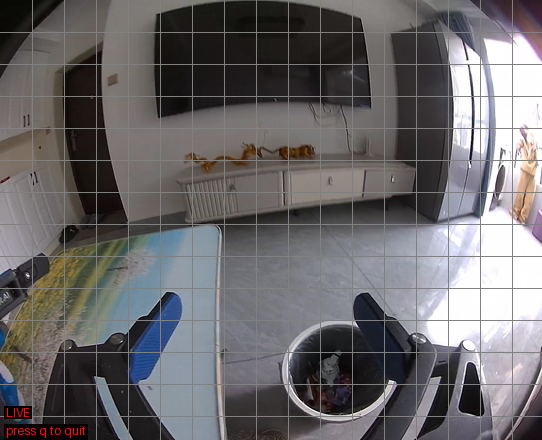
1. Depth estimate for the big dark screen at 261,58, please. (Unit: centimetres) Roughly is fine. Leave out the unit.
99
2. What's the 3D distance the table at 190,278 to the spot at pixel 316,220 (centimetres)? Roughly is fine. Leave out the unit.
120
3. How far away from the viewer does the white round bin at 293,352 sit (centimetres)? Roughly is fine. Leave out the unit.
40
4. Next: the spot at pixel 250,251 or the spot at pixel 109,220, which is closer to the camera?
spot at pixel 250,251
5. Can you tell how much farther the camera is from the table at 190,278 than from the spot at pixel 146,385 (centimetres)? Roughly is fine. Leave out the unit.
16
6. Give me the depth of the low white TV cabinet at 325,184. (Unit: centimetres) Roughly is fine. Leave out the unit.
131
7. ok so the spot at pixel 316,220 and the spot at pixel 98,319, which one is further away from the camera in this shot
spot at pixel 316,220
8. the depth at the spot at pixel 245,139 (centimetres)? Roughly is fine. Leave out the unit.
132
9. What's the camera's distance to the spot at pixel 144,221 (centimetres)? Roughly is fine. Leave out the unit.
147
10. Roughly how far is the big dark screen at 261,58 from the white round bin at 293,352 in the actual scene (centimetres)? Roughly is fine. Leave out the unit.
153
